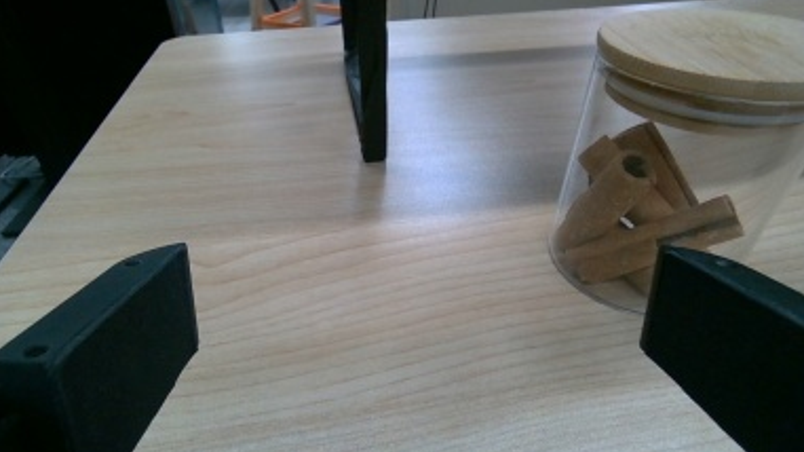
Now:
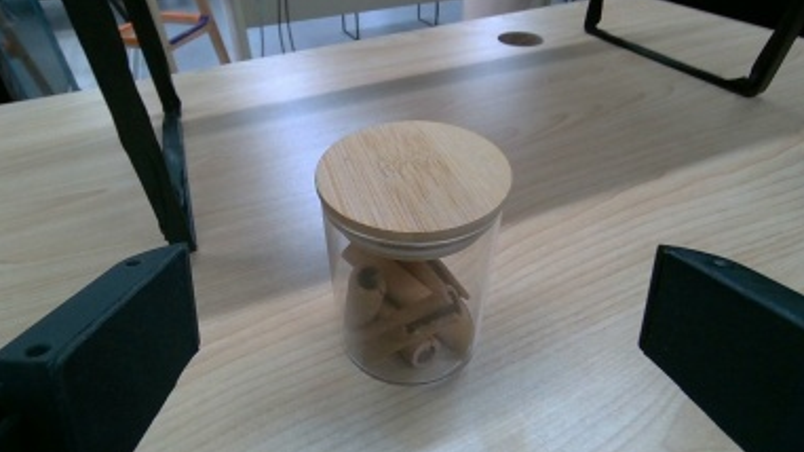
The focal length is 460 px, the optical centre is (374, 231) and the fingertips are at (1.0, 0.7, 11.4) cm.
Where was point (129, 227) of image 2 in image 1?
[315, 134]
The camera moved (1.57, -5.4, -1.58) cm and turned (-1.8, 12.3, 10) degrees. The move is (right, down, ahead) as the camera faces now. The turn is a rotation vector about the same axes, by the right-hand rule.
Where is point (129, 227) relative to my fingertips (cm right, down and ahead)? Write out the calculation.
Same point in image 1: (315, 134)
Lens distortion: small
Corrected for the turn = (315, 134) rotated by (1.8, -12.3, -10) degrees = (191, 134)
Parallax in y = 134 - 227 = -93 px
Pixels from centre = 134 - 231 = -97 px
Depth = (focal length * move down - pixels from centre * move ahead) / parallax = (460 * (-5.4) - (-97) * (-1.58)) / (-93) = (-2484 - 153.26) / (-93) = -2637.26 / (-93) = 28.4 cm
Right of the camera = (x - centre x) * depth / focal length = (129 - 374) * 28.4 / 460 = -15.1 cm
Down from the camera = (y - centre y) * depth / focal length = (227 - 231) * 28.4 / 460 = -0.2 cm
From the fingertips = (right, down, depth) - fingertips = (-15.1, -0.2, 28.4) - (1.0, 0.7, 11.4) = (-16.1, -0.9, 17.0) cm
Between the fingers? no
